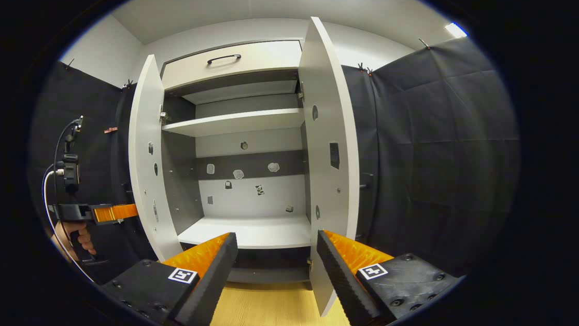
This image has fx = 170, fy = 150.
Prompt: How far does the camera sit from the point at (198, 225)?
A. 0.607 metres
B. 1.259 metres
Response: A.

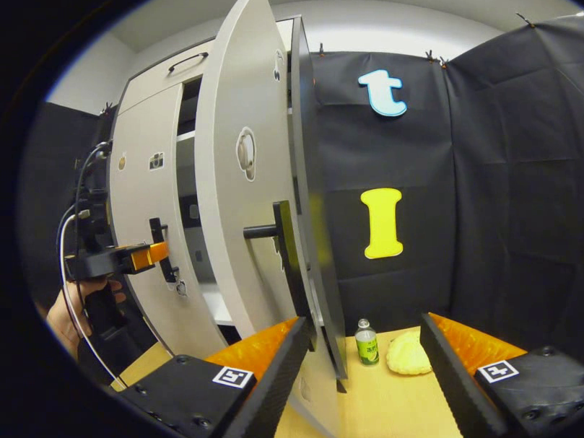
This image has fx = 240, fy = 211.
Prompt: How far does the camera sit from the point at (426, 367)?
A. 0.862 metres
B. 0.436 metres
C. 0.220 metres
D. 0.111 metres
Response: B.

